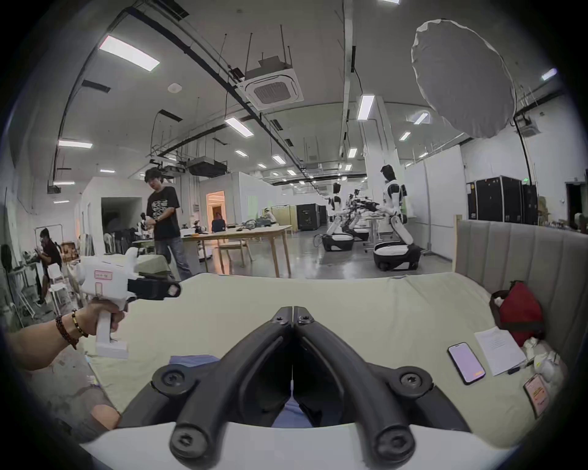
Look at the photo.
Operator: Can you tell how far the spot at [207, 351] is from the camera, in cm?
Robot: It's 46cm away.
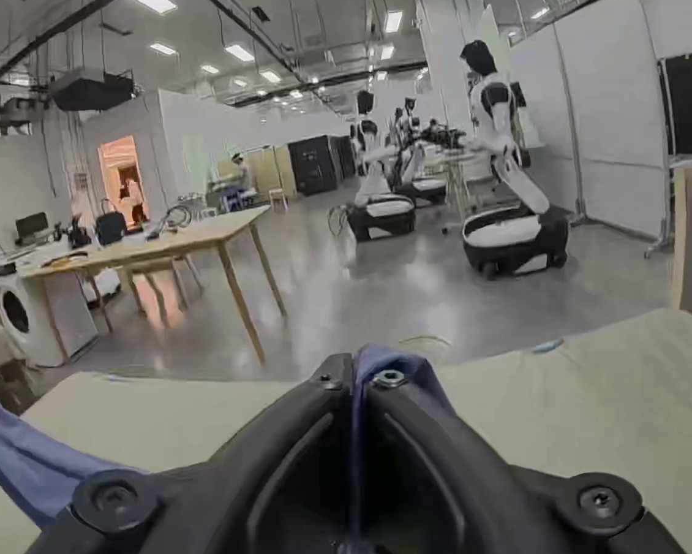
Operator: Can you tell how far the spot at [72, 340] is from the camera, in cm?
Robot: It's 215cm away.
